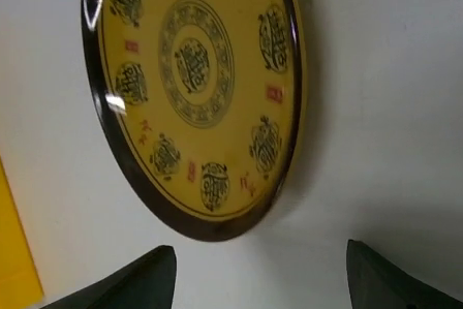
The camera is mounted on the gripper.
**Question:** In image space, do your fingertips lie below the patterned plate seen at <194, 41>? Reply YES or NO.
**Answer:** YES.

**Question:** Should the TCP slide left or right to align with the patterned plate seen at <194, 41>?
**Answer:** left

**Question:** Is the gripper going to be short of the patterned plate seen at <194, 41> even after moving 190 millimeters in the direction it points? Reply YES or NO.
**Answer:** NO.

